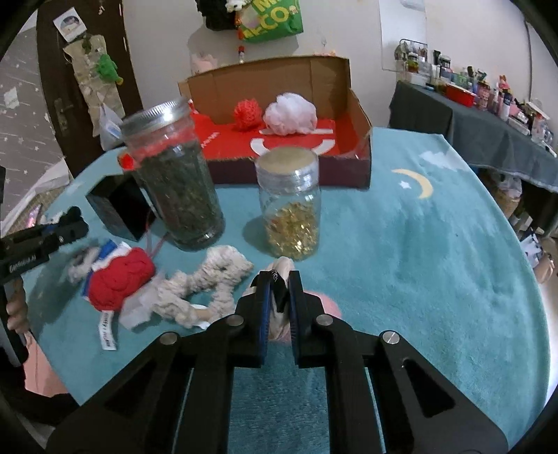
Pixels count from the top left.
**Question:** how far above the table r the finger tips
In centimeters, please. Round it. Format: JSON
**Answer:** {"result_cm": 2}

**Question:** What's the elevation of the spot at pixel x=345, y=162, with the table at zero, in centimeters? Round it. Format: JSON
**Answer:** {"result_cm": 4}

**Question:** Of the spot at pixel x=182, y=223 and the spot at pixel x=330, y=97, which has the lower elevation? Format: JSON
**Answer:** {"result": "spot at pixel x=182, y=223"}

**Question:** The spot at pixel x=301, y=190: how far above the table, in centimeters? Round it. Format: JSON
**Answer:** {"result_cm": 6}

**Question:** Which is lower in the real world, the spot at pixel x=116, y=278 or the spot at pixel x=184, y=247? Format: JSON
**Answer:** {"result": "spot at pixel x=184, y=247"}

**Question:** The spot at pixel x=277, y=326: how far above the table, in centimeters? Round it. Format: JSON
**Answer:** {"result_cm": 2}

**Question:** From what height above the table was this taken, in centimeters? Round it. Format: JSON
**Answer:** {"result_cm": 14}

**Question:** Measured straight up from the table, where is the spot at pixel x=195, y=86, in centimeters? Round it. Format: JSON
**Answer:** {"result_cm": 11}

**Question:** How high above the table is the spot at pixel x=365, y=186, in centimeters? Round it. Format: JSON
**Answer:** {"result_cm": 0}

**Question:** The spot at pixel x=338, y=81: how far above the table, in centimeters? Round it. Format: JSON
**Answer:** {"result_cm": 9}

